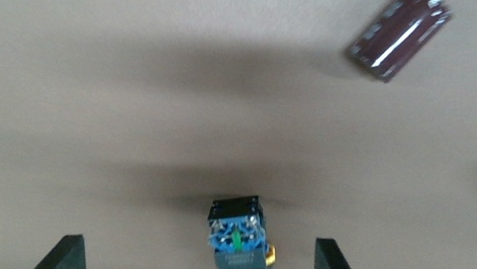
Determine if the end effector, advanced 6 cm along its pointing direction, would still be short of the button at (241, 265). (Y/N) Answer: Y
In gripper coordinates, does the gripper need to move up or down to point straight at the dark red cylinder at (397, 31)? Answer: up
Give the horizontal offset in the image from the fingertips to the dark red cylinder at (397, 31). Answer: right 10 cm
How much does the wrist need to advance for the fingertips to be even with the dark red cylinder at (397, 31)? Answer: 6 cm
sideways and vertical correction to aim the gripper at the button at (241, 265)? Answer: right 2 cm, then down 5 cm
